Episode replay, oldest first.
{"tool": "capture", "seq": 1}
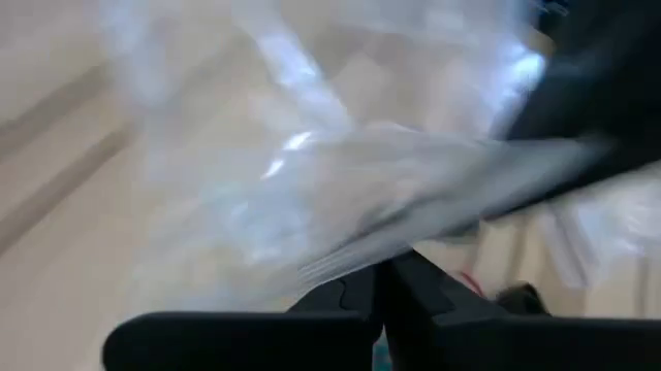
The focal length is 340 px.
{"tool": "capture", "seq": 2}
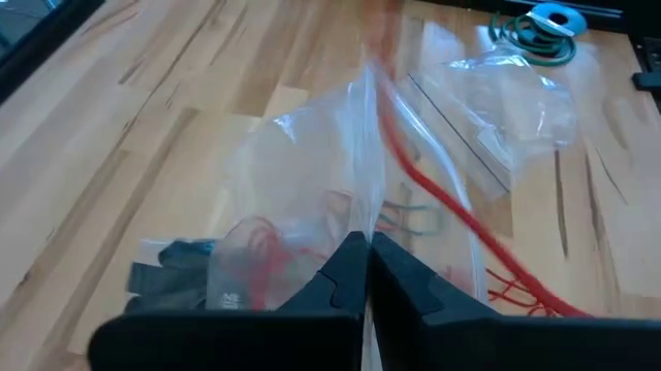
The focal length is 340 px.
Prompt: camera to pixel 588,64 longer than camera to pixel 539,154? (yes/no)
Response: Yes.

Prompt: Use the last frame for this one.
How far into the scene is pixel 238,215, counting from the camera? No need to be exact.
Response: Approximately 30 cm.

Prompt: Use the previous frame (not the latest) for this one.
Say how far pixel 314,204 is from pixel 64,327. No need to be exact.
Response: Approximately 15 cm.

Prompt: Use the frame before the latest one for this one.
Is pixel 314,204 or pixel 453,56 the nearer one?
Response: Pixel 314,204.

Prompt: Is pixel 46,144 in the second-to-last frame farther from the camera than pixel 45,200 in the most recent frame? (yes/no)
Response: No.

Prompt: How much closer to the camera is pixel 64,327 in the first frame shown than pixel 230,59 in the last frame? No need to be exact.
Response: 25 cm.

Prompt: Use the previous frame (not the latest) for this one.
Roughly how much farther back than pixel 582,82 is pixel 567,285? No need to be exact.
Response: Approximately 19 cm.

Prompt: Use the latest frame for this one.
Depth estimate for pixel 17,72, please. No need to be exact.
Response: Approximately 37 cm.

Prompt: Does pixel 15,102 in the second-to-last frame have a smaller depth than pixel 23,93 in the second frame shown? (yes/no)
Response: Yes.

